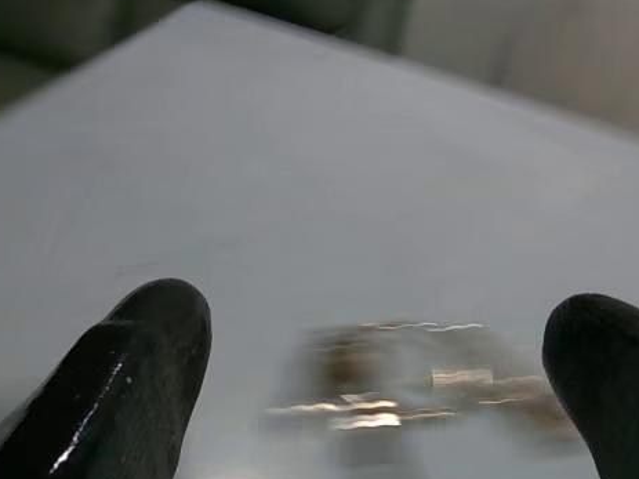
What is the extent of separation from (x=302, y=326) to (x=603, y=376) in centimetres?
14.1

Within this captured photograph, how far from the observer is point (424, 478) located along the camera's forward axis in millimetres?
167

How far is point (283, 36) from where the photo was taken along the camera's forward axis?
809 mm

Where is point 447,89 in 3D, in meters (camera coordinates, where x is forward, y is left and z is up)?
(0.827, -0.190, 0.220)

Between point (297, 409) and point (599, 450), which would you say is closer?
point (599, 450)

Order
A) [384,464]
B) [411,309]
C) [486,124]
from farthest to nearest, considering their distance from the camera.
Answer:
[486,124] → [411,309] → [384,464]

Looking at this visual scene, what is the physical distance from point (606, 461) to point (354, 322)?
149 mm

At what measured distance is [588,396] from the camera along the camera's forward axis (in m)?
0.09

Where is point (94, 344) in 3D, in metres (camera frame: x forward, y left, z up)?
(0.072, 0.028, -0.013)

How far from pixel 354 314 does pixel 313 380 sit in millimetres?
48

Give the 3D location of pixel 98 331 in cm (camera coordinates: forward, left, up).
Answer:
(7.5, 2.9, -1.2)

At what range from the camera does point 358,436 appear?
0.17 meters

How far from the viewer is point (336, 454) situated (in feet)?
0.55

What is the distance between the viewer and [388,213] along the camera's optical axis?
0.34m

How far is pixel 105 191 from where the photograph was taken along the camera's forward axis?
269mm

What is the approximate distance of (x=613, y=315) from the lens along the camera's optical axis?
0.08 m

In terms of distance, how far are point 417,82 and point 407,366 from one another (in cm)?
67.4

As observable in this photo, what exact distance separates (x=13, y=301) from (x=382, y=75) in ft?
2.26

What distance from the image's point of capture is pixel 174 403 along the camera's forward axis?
0.269 feet

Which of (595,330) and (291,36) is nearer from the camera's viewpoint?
(595,330)

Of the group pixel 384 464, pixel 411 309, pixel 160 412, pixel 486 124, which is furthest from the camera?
pixel 486 124

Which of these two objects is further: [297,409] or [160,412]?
[297,409]

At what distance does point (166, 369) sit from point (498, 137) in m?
0.66
